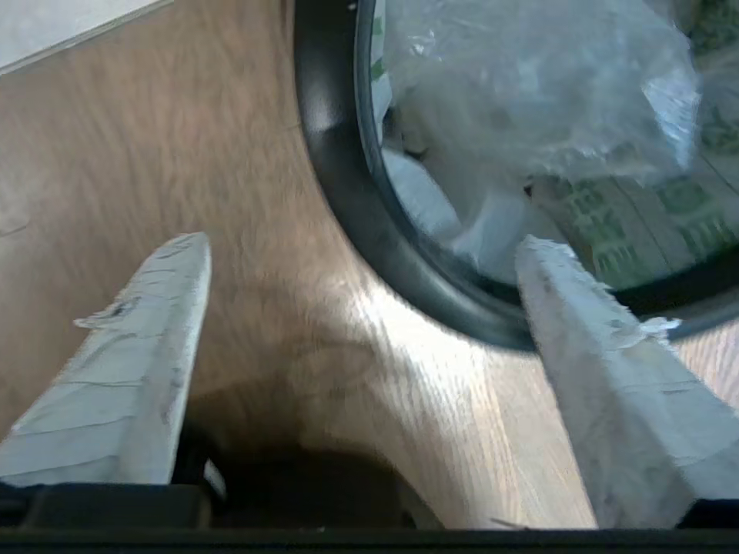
Operator: I want to know how far the spot at pixel x=686, y=257 is from the camera.
Robot: 0.201 meters
Operator: How far does the camera sit from the spot at pixel x=352, y=465?
Robot: 0.619 meters
Operator: Could you estimate how far the spot at pixel x=281, y=135 is from the camera?
Robot: 0.462 meters
Operator: Estimate depth: the spot at pixel x=477, y=392.
Robot: 0.633 meters
Operator: What's the distance between the spot at pixel x=352, y=465 and the spot at pixel x=281, y=135?
Robot: 0.405 meters
Operator: How far does the spot at pixel x=123, y=234 lie from the point of view of this shot?
Robot: 0.486 meters
Operator: Which sits further from the lens, the spot at pixel x=41, y=335 or the spot at pixel x=231, y=84?
Robot: The spot at pixel x=41, y=335
